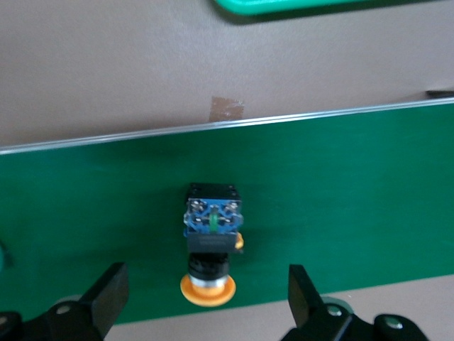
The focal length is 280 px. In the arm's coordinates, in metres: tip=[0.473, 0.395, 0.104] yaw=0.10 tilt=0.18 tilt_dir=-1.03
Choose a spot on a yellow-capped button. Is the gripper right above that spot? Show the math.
Yellow-capped button: pixel (212, 245)
Spot straight below the gripper: (210, 261)
Error right in the image ≈ 0.001 m
Error up in the image ≈ 0.013 m
Image right, in the arm's axes = (cos(yaw), sin(yaw)) = (cos(0.10), sin(0.10)) = (0.995, 0.100)
Image up, in the arm's axes = (-sin(yaw), cos(yaw)) = (-0.100, 0.995)
Move = error right × image right + error up × image up = 0.001 × (0.995, 0.100) + 0.013 × (-0.100, 0.995) = (0.000, 0.013) m
Goal = tip + move = (0.473, 0.395) + (0.000, 0.013) = (0.473, 0.408) m
Distance to move = √(0.000² + 0.013²) = 0.013 m
Lined up (within 0.02 m)? 0.013 < 0.02, so yes
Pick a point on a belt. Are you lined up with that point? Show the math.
Belt: pixel (340, 185)
Spot straight below the gripper: (210, 261)
Error right in the image ≈ 0.097 m
Error up in the image ≈ 0.036 m
Image right, in the arm's axes = (cos(yaw), sin(yaw)) = (cos(0.10), sin(0.10)) = (0.995, 0.100)
Image up, in the arm's axes = (-sin(yaw), cos(yaw)) = (-0.100, 0.995)
Move = error right × image right + error up × image up = 0.097 × (0.995, 0.100) + 0.036 × (-0.100, 0.995) = (0.093, 0.046) m
Goal = tip + move = (0.473, 0.395) + (0.093, 0.046) = (0.566, 0.441) m
Distance to move = √(0.093² + 0.046²) = 0.104 m
Lined up (within 0.02 m)? 0.104 ≥ 0.02, so no
